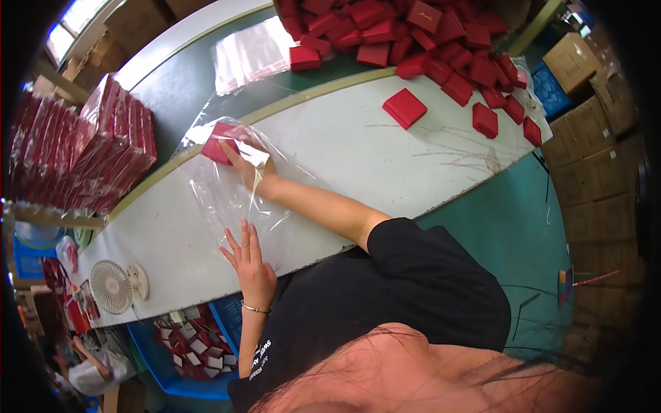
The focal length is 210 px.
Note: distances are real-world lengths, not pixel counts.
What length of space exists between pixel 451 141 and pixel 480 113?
6.54 inches

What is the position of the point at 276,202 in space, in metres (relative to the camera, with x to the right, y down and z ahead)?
(-0.109, -0.017, 0.433)

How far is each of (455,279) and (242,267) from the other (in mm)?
354

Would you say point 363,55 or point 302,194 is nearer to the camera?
point 302,194

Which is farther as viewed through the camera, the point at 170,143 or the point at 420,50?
the point at 170,143

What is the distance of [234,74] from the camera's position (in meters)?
0.533

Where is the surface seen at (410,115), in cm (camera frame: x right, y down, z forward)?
(21.1, -24.5, 48.1)

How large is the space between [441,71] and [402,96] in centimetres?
21.6

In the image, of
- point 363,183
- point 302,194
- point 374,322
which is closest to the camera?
point 374,322

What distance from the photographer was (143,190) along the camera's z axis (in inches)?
20.34

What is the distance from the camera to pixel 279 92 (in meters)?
0.542

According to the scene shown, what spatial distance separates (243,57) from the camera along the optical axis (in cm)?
54.4

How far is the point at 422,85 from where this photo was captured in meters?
0.527

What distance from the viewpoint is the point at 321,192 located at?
412mm

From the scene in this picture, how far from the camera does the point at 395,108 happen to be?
0.485 meters

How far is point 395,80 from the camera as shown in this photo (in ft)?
1.727

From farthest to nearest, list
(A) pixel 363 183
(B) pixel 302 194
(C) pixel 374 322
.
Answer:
(A) pixel 363 183 → (B) pixel 302 194 → (C) pixel 374 322

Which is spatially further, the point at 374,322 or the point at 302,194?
the point at 302,194

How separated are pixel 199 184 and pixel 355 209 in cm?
37.9

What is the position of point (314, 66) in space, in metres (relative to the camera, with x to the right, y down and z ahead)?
(-0.041, -0.424, 0.523)

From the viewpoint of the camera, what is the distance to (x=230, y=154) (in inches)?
16.82

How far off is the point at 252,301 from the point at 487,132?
0.774 m

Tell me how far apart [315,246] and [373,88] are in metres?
0.460
